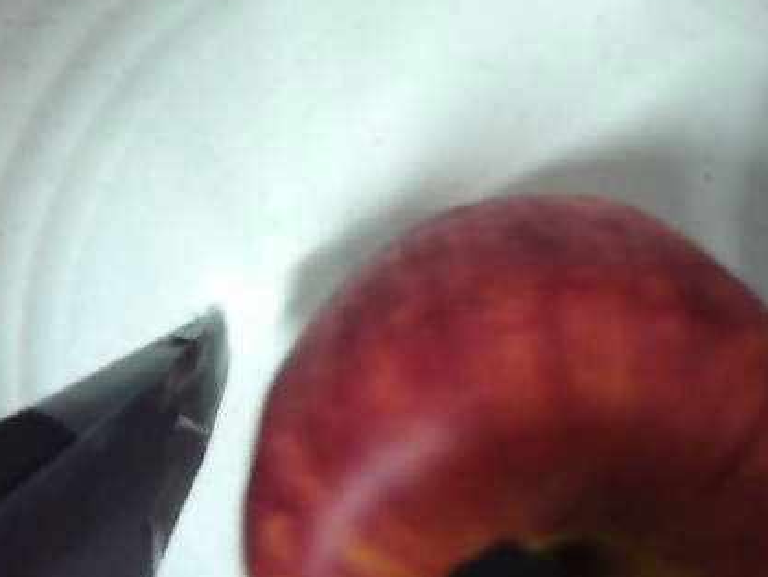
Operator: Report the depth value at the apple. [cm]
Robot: 7.3 centimetres
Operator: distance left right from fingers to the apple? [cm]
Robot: 0.4 centimetres to the right
